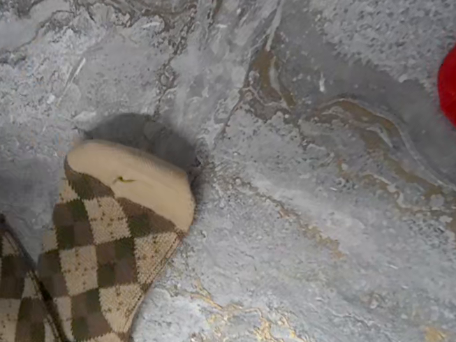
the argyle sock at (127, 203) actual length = 10 cm
